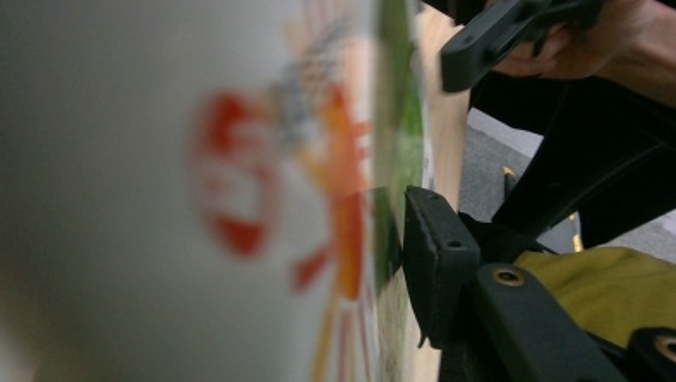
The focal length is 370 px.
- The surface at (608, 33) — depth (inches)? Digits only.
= 9.2
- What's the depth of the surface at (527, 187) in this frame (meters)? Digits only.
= 0.478
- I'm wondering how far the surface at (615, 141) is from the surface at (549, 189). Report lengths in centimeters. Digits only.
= 8.9
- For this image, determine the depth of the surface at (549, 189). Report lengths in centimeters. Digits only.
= 45.8
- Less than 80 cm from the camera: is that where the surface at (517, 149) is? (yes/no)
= No
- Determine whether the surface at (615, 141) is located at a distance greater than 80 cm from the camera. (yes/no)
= No
